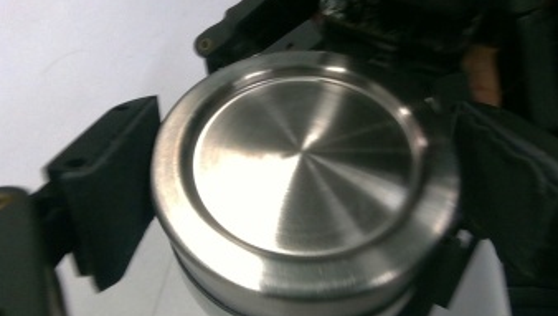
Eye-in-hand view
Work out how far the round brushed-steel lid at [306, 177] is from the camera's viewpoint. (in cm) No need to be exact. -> Approximately 8 cm.
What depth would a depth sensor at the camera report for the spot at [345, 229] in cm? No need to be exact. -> Approximately 7 cm.
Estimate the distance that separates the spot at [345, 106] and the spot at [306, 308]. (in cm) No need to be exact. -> Approximately 5 cm.
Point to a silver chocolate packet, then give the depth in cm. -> Not visible.
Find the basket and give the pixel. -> Not visible.
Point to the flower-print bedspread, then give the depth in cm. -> No flower-print bedspread visible.
